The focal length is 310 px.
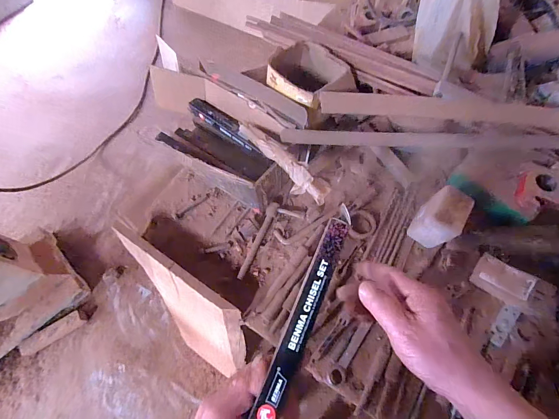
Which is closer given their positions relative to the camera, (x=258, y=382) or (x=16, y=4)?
(x=258, y=382)

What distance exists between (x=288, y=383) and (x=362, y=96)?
0.537 m

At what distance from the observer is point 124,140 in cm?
151.9

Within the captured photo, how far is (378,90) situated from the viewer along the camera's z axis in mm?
605

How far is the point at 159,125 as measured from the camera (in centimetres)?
151.3

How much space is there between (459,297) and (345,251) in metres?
0.207

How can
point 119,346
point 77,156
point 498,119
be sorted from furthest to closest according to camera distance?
point 77,156
point 119,346
point 498,119

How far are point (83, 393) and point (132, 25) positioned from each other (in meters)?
1.951

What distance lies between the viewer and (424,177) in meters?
0.612

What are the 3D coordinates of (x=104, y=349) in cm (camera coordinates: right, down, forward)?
(-67.4, 53.9, 119.2)

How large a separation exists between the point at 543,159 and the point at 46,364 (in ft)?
5.359

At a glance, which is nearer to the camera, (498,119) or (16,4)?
(498,119)

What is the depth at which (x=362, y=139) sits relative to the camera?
638 millimetres

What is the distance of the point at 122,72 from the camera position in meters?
1.772

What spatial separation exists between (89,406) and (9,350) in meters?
0.368

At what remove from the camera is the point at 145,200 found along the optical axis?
1.477m

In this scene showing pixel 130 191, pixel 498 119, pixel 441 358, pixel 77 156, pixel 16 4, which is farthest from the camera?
pixel 16 4

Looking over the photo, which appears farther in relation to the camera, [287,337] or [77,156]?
[77,156]

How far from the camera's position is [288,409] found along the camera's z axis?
0.272 metres

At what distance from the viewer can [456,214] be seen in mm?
499

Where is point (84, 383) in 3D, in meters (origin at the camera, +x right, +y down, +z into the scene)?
(-0.720, 0.645, 1.145)

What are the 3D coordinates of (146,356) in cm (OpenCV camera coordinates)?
(-50.9, 56.2, 118.0)

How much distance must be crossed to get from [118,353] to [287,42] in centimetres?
122.6
